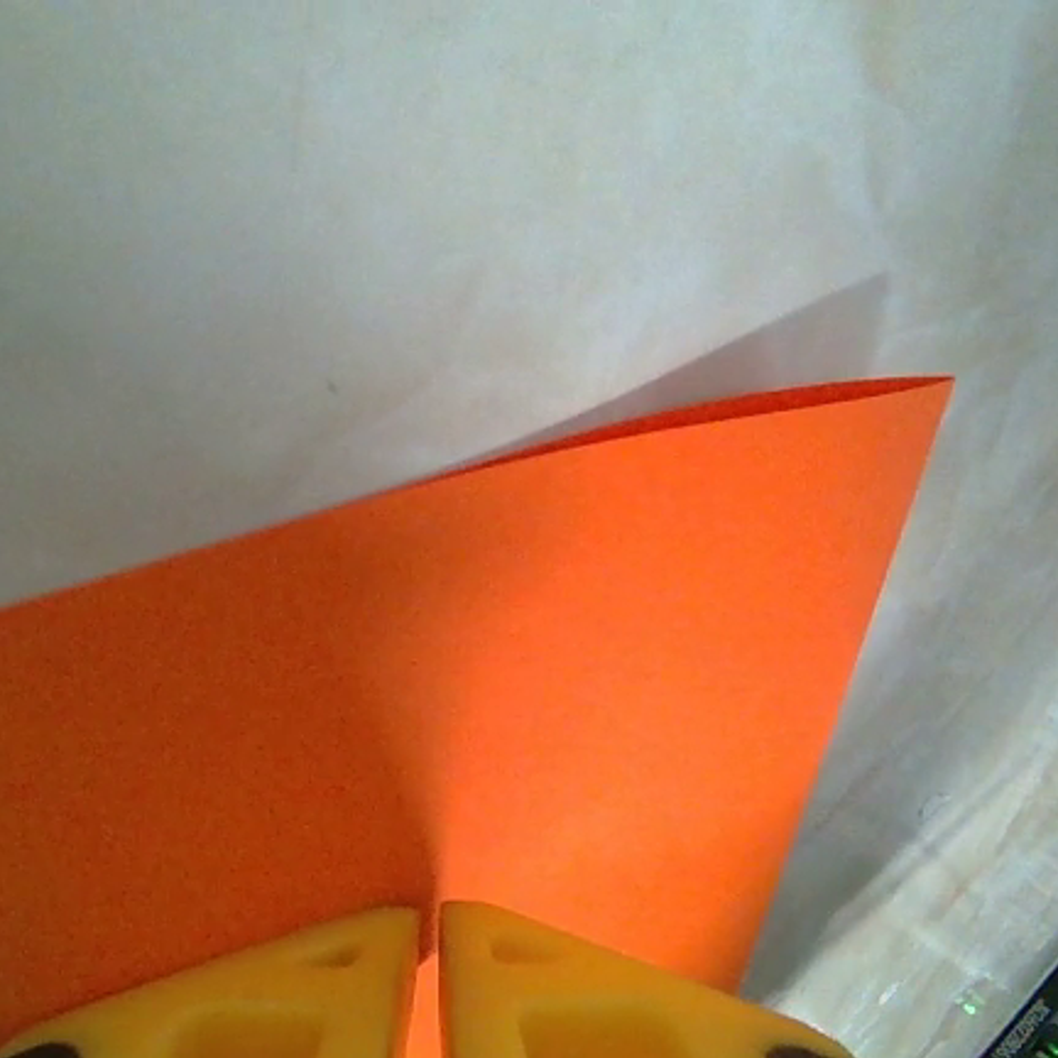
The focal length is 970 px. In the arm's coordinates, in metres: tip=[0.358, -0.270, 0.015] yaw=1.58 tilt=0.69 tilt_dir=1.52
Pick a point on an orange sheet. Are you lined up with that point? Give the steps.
Orange sheet: pixel (537, 684)
Where the gripper would land if lowered straight down: (413, 943)
Offset right in the image ≈ 0.013 m
Offset up in the image ≈ 0.026 m
Image right, in the arm's axes = (cos(yaw), sin(yaw)) = (cos(1.58), sin(1.58)) = (-0.009, 1.000)
Image up, in the arm's axes = (-sin(yaw), cos(yaw)) = (-1.000, -0.009)
Move = offset right · image right + offset up · image up = 0.013 · (-0.009, 1.000) + 0.026 · (-1.000, -0.009) = (-0.026, 0.013) m
Goal = tip + move = (0.358, -0.270) + (-0.026, 0.013) = (0.332, -0.257) m
Distance to move = √((-0.026)² + 0.013²) = 0.029 m
Lined up (within 0.02 m)? 0.029 ≥ 0.02, so no
